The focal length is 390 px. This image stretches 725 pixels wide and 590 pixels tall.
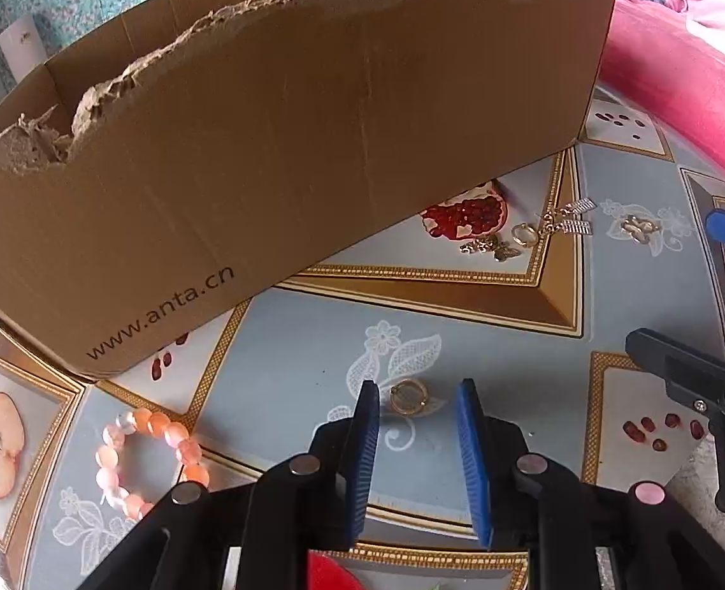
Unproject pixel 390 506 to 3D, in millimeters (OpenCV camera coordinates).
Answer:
(7, 68, 112)

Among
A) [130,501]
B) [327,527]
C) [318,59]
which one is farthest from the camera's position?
[130,501]

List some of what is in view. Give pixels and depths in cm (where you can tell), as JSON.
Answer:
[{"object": "cardboard box", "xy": [264, 146], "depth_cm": 11.6}, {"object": "table", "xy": [315, 337], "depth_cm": 15.1}, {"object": "pink bead bracelet", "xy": [146, 462]}, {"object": "gold ring", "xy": [408, 398]}]

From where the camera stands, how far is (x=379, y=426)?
0.119 m

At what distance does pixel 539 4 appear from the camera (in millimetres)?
111

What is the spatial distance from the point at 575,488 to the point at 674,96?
34.0 cm

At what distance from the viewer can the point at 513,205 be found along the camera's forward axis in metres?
0.176

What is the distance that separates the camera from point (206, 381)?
0.147 m

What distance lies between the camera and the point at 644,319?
0.132 metres

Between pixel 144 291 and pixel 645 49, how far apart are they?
1.368ft

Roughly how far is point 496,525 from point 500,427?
0.103 feet

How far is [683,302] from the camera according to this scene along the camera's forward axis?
0.132 meters

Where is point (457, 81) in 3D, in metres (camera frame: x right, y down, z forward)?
(0.033, -0.081, 0.129)

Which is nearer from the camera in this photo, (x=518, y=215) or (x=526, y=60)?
(x=526, y=60)

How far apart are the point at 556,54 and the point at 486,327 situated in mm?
127

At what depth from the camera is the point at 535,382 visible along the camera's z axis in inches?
5.00

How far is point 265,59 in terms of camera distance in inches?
3.65

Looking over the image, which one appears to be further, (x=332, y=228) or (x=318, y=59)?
(x=332, y=228)
